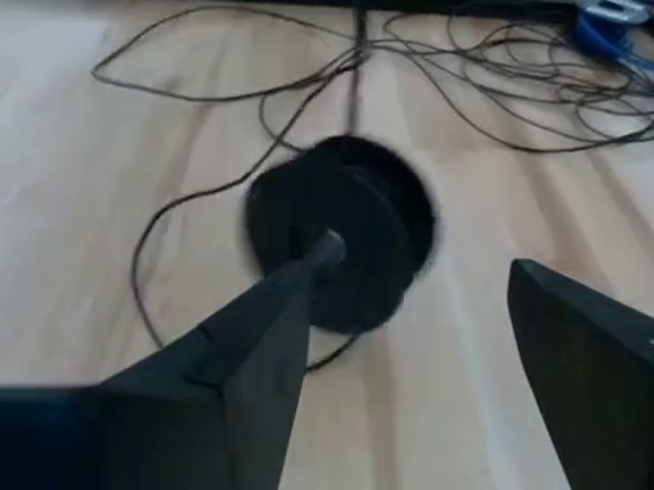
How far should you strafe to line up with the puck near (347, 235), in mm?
16 mm left, approximately.
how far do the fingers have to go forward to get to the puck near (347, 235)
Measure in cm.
That'd be 5.7 cm.
